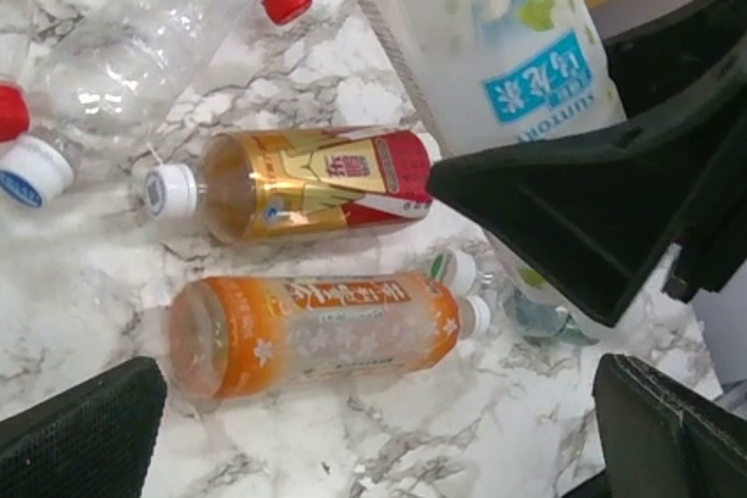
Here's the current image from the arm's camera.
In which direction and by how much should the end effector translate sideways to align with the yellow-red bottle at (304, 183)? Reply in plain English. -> Close to 0.053 metres to the left.
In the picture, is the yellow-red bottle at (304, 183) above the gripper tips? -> Yes.
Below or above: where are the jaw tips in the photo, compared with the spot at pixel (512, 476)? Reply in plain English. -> The jaw tips appear above the spot at pixel (512, 476) in the photo.
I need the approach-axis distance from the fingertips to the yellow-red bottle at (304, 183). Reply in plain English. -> The yellow-red bottle at (304, 183): 0.237 metres.
